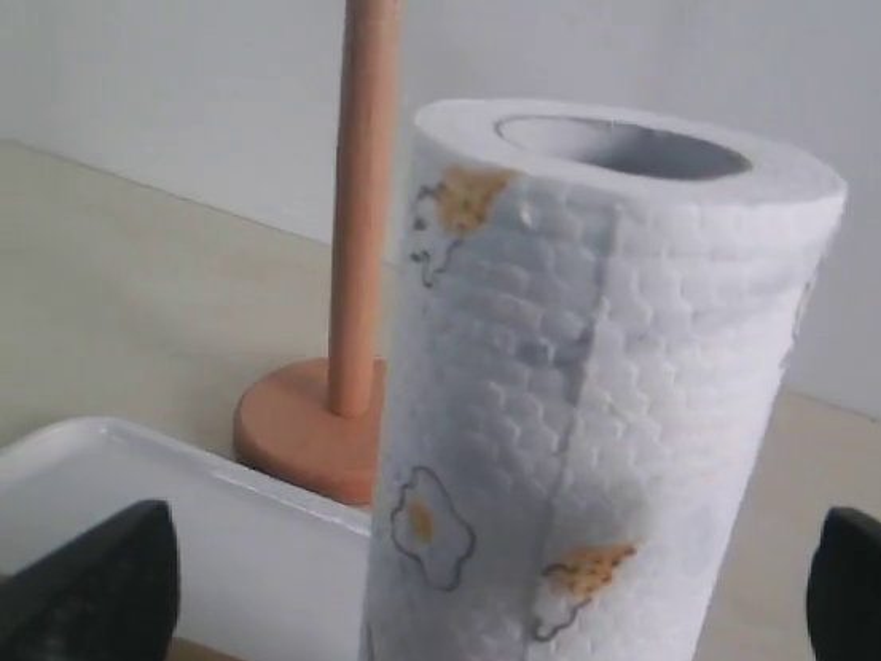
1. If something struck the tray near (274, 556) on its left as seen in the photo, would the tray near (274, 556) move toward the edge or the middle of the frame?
The middle
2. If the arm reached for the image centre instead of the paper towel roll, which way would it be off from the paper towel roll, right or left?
Left
